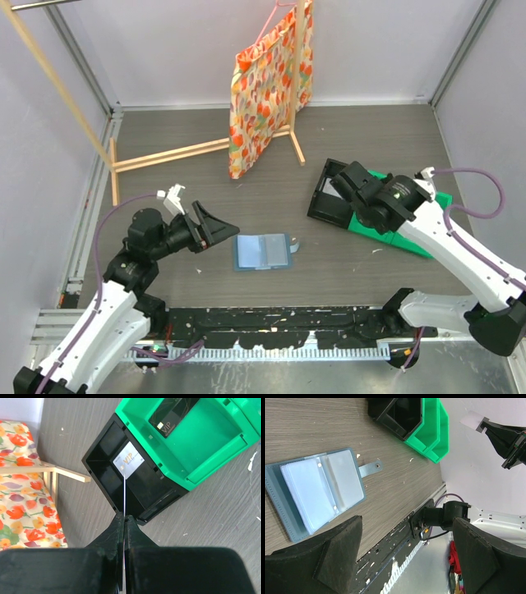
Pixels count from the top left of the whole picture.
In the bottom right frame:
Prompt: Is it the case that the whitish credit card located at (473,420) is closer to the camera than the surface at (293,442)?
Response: no

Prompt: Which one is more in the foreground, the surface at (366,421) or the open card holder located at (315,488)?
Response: open card holder located at (315,488)

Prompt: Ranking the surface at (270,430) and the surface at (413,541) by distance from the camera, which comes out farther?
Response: surface at (413,541)

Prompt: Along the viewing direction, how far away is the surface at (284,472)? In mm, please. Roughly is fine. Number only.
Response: 217

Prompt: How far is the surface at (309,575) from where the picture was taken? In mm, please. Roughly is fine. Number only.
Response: 72

